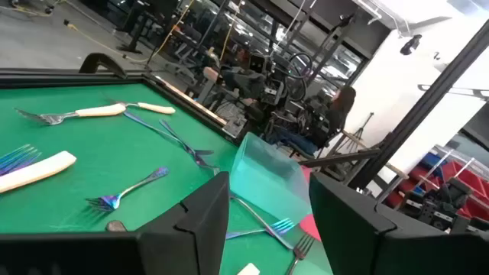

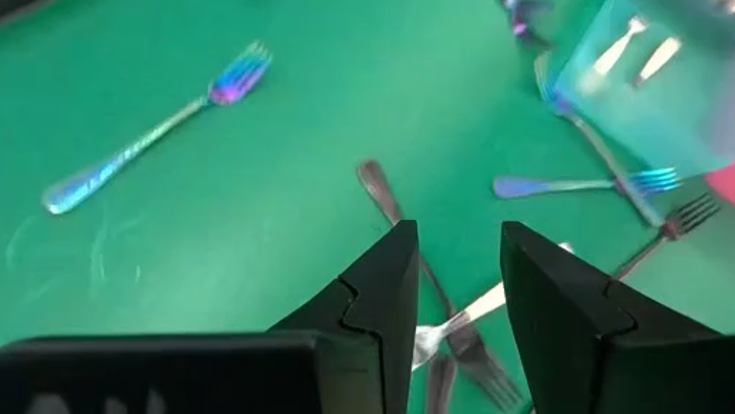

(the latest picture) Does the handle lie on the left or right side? Left
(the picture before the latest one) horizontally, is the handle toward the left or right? Left
